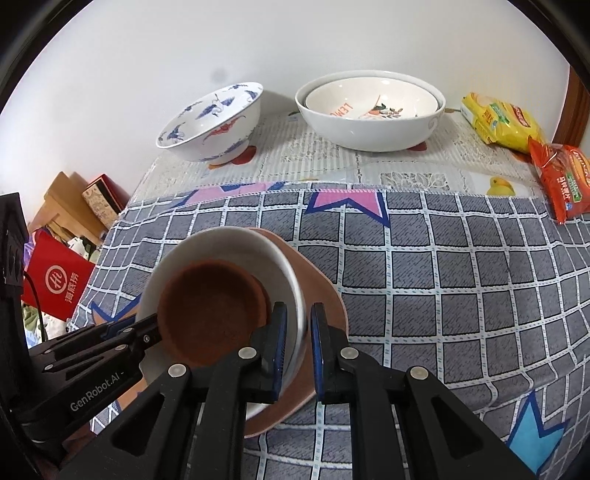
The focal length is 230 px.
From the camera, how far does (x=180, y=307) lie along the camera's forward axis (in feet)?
0.412

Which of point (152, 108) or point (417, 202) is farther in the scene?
point (152, 108)

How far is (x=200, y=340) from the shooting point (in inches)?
4.71

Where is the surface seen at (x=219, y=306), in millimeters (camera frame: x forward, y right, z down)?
(128, -48, 33)

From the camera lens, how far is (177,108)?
0.350 metres

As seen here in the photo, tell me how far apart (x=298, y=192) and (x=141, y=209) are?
0.281 metres

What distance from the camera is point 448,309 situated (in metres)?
0.151

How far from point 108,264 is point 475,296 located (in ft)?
1.552

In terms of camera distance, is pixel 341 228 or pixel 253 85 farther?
pixel 253 85

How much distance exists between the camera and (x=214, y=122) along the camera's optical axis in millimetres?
346

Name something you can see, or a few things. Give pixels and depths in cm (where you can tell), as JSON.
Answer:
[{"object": "red bag", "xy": [55, 284]}, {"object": "yellow snack pack", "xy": [502, 122]}, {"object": "blue crane-pattern bowl", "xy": [210, 126]}, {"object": "pink plate", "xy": [317, 288], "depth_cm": 13.0}, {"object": "white bowl", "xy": [221, 244], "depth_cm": 13.2}, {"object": "small brown bowl", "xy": [210, 310], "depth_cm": 12.8}]

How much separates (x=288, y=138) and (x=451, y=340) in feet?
1.075

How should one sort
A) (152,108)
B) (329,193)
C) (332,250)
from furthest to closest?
1. (152,108)
2. (329,193)
3. (332,250)

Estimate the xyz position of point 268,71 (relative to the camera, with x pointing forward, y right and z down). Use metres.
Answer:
(0.296, -0.053, -0.309)

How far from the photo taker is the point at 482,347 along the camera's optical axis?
0.415 ft

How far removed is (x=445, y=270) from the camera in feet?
0.543

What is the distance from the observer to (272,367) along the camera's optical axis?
7.0 centimetres
